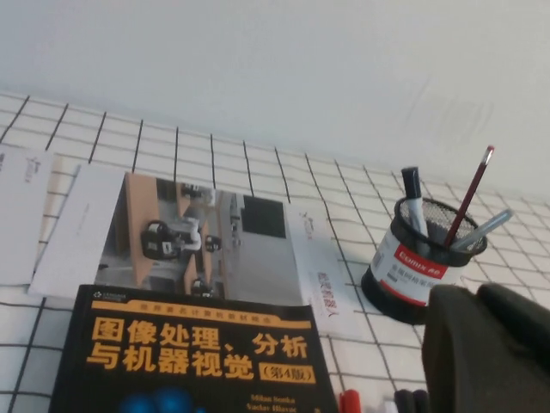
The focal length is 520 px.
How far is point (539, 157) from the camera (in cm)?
77.5
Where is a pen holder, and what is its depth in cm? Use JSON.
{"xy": [411, 262], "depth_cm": 46.0}
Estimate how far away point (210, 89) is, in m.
0.649
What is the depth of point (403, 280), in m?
0.470
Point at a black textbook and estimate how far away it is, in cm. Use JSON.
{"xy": [146, 352], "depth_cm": 34.1}
